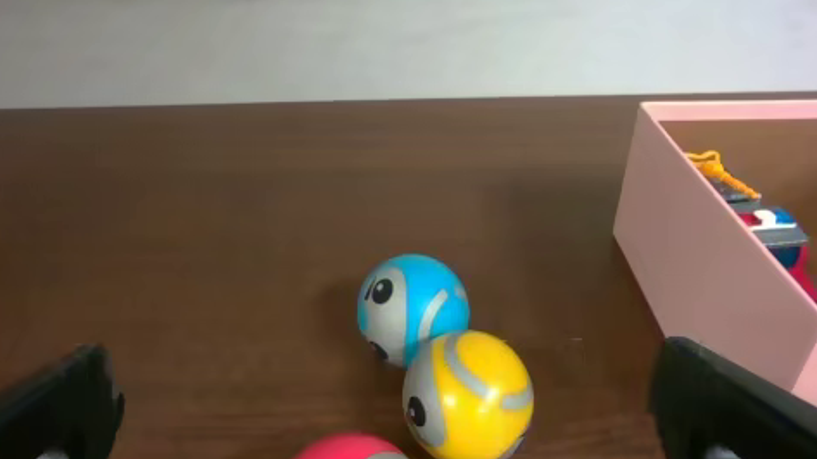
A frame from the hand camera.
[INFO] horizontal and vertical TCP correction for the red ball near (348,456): left 0.015 m, down 0.111 m
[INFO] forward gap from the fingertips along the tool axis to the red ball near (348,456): 0.066 m
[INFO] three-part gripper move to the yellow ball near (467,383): right 0.032 m, down 0.109 m, forward 0.099 m
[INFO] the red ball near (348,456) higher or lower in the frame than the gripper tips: lower
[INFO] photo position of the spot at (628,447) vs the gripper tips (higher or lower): lower
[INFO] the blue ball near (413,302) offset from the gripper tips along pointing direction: 0.149 m
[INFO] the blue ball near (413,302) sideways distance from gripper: right 0.012 m
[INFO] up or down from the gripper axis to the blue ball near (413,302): down
